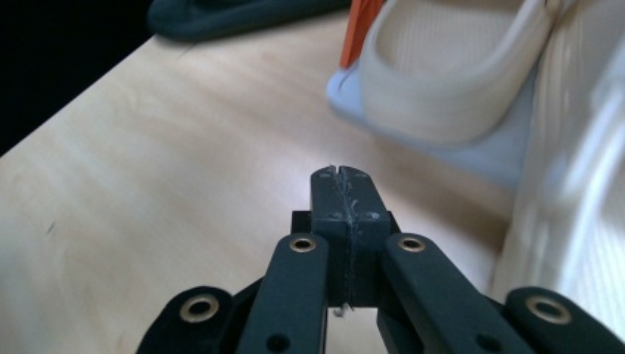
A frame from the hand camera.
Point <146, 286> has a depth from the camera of 0.197 m.
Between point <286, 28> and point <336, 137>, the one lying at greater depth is point <286, 28>.
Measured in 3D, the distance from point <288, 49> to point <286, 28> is 0.033 m.
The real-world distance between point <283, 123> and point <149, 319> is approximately 0.154 m.
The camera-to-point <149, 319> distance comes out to 0.185 m.
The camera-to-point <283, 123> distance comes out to 0.242 m.
